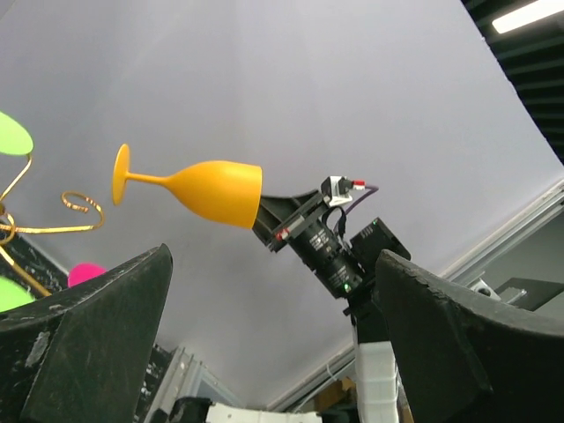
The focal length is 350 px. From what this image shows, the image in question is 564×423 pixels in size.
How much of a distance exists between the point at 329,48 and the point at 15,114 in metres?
0.657

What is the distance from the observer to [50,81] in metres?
0.694

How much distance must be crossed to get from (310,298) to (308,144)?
1.174 ft

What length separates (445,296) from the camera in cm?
9.3

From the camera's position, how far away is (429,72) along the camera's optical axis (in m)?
0.662

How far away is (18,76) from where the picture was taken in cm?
69.7

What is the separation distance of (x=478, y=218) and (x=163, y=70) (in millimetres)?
741

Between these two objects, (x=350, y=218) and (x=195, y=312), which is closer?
(x=350, y=218)

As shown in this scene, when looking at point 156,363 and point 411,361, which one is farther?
point 156,363

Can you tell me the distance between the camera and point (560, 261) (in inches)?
77.48

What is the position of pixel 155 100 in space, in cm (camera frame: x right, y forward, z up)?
(-24.0, 68.7, 22.8)

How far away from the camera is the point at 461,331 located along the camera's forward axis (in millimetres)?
80

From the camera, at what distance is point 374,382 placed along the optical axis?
0.497 m

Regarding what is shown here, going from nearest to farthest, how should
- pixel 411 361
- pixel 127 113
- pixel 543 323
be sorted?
pixel 543 323 < pixel 411 361 < pixel 127 113

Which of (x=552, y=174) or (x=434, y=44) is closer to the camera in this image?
(x=434, y=44)

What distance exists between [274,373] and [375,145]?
607 millimetres

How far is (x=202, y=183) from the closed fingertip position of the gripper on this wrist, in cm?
27.7

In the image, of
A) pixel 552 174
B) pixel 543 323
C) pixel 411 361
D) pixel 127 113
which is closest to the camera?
pixel 543 323

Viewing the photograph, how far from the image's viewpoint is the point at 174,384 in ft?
2.496

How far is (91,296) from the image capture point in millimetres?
90

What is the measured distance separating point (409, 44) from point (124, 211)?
26.35 inches

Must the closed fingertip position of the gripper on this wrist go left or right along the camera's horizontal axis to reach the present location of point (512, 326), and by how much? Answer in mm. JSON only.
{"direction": "right", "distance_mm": 50}

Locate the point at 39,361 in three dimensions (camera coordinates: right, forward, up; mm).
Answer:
(-47, 68, -29)

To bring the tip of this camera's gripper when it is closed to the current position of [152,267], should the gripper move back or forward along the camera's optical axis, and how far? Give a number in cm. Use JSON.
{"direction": "back", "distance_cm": 2.1}

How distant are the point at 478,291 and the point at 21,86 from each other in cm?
108.7

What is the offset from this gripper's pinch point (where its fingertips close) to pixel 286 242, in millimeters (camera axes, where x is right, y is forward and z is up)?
(17, 314, -20)

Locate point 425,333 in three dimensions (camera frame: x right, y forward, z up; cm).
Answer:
(4.3, 10.0, -3.5)
